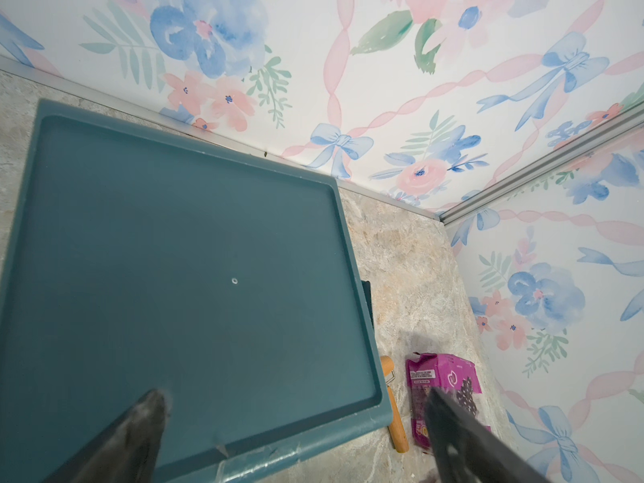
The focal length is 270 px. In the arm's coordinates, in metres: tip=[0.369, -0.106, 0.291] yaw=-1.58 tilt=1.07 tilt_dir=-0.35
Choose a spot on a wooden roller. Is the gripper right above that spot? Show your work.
Wooden roller: at (400, 441)
Going straight down, the gripper lands at: (241, 401)
Offset right in the image ≈ 0.351 m
Offset up in the image ≈ -0.047 m
Image right, in the arm's axes = (cos(yaw), sin(yaw)) = (cos(-1.58), sin(-1.58)) = (-0.009, -1.000)
Image up, in the arm's axes = (-sin(yaw), cos(yaw)) = (1.000, -0.009)
Move = offset right × image right + offset up × image up = 0.351 × (-0.009, -1.000) + (-0.047) × (1.000, -0.009) = (-0.050, -0.351) m
New position = tip + move = (0.369, -0.106) + (-0.050, -0.351) = (0.319, -0.457) m
Distance to move = √((-0.050)² + (-0.351)²) = 0.355 m
Lined up (within 0.02 m)? 0.355 ≥ 0.02, so no
